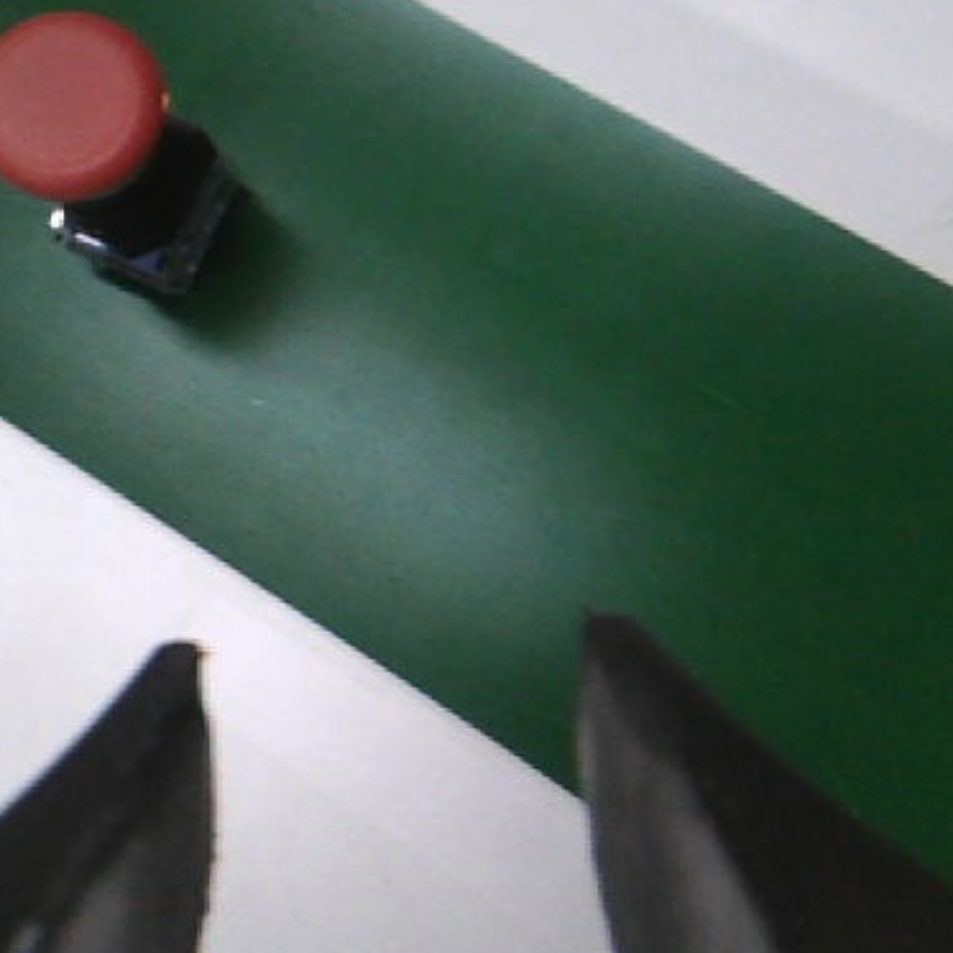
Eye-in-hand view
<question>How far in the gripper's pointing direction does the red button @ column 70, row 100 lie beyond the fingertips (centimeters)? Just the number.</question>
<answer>13.6</answer>
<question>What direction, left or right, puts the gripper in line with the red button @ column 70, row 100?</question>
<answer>left</answer>
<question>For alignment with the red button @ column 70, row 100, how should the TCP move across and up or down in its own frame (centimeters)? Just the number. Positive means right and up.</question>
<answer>-6.1, 3.8</answer>
